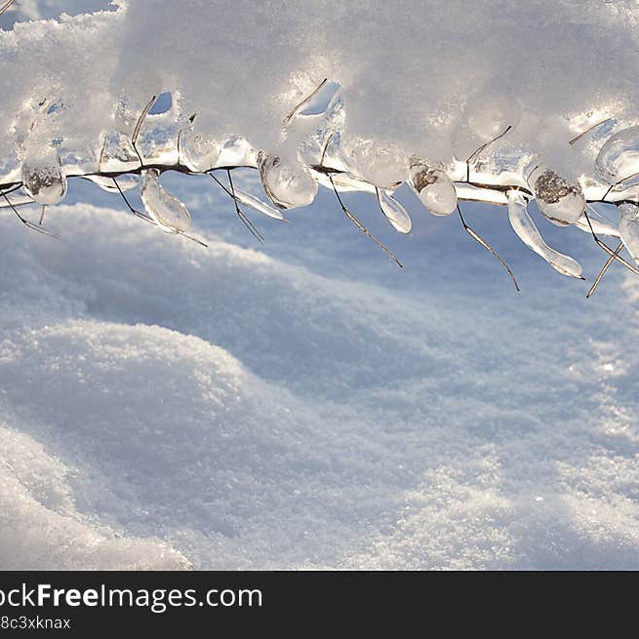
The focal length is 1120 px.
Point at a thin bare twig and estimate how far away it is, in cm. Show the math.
Location: (362, 226)
Endpoints: (328, 176), (400, 267)
Size in the image = √((400 − 328)² + (267 − 176)²) = 116 px
Physical size ≈ 3.3 cm
Depth = focal length × physical size / size in the image = 1120 × 3.3 / 116 = 31.9 cm
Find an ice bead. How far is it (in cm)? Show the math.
Location: (537, 238)
Endpoints: (508, 195), (579, 278)
Size in the image = √((579 − 508)² + (278 − 195)²) = 109 px
Physical size ≈ 2.9 cm
Depth = focal length × physical size / size in the image = 1120 × 2.9 / 109 = 29.8 cm
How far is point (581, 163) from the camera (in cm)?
28.7
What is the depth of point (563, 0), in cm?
29.5
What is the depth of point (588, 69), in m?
0.286
